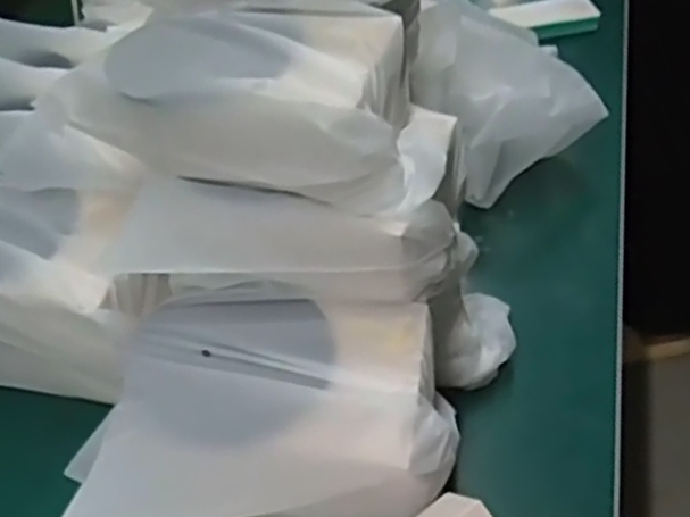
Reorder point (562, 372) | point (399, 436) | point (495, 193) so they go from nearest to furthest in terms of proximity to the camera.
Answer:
point (399, 436)
point (562, 372)
point (495, 193)

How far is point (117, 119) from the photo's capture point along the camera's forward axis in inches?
15.08

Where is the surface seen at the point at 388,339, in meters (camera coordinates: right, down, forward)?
(0.020, 0.038, 0.377)

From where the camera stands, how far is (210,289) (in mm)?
391

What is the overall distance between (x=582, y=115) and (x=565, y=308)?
14.7 centimetres

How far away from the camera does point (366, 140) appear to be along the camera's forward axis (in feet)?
1.138

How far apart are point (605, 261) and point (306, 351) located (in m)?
0.249

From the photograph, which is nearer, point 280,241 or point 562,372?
point 280,241

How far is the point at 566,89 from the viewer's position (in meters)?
0.577

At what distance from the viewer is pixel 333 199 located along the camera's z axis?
0.372 meters

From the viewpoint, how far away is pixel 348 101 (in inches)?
13.55

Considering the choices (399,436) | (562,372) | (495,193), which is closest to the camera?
(399,436)

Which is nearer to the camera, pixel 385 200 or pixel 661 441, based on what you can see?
pixel 385 200

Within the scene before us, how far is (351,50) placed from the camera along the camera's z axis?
0.370m

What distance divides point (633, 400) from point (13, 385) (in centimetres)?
101.9

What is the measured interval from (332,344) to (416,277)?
0.050 metres

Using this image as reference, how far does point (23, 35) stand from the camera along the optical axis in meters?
0.550

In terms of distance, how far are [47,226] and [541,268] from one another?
311 millimetres

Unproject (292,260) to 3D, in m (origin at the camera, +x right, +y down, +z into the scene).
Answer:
(-0.025, 0.001, 0.371)

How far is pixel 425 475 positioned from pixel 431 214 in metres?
0.117

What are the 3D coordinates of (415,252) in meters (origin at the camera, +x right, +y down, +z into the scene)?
(0.032, -0.003, 0.374)

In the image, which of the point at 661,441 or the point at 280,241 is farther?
the point at 661,441

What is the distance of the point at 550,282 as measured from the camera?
1.725ft
